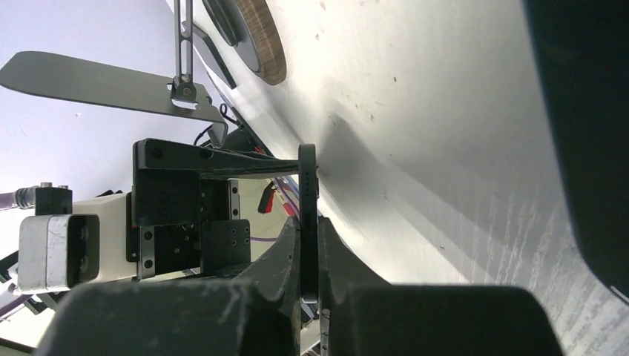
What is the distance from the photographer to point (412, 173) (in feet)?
0.375

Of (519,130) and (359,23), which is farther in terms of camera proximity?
(359,23)

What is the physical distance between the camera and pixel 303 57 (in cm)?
14.3

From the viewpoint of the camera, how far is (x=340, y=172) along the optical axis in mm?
208

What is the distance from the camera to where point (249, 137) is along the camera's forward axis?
2.012 ft

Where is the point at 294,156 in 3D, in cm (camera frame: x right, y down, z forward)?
(-2.2, -2.7, 34.3)

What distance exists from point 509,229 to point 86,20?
34.02 inches

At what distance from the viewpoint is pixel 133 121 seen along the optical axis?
0.813 metres

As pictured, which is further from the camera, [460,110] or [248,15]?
[248,15]

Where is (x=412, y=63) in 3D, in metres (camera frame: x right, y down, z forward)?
(0.024, -0.029, 0.079)

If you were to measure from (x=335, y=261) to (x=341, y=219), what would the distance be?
0.728 feet

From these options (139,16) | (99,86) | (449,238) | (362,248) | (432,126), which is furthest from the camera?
(139,16)

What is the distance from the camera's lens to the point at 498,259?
0.316 ft

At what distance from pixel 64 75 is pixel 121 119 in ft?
2.417

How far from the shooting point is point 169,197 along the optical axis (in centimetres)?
23.5

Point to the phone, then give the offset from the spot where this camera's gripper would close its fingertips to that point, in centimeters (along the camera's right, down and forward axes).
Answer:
(307,193), offset (-0.2, -1.3, -1.2)

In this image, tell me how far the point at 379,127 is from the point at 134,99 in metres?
0.138

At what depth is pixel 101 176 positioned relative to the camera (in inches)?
33.25
